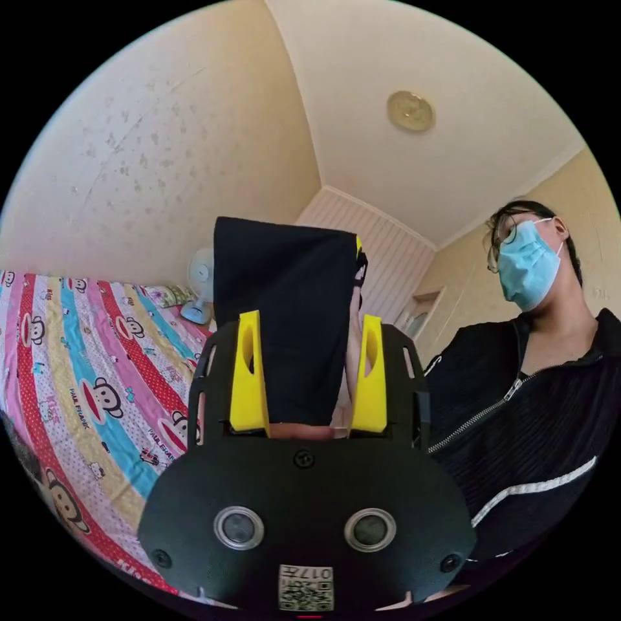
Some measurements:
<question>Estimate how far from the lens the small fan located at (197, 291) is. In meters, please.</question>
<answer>~1.37 meters</answer>
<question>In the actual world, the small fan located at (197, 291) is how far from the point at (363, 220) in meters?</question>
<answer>~2.67 meters</answer>
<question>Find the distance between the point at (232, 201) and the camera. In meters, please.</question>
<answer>~1.51 meters</answer>
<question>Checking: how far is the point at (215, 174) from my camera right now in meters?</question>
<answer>~1.13 meters</answer>
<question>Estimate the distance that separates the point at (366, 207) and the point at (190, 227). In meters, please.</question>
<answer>~2.71 meters</answer>
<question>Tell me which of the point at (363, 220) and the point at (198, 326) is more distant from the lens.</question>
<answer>the point at (363, 220)</answer>
